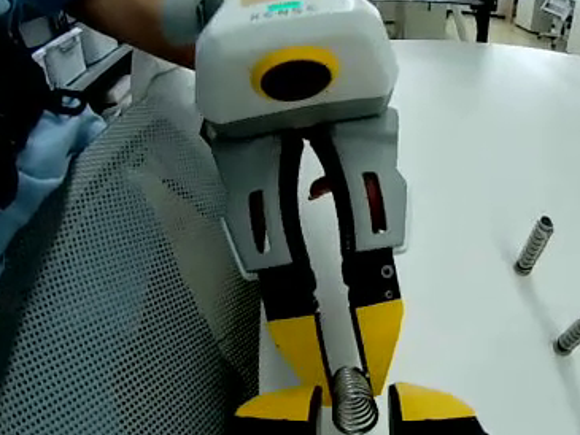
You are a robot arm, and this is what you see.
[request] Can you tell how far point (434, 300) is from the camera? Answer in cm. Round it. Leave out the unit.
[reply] 23
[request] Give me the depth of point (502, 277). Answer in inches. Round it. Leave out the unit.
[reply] 9
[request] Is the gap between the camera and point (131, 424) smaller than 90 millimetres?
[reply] No.
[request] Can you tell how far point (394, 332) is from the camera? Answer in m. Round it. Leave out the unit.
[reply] 0.13
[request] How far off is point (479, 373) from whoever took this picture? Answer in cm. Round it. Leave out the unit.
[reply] 18
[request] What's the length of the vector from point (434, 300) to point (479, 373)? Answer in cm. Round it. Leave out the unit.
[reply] 7
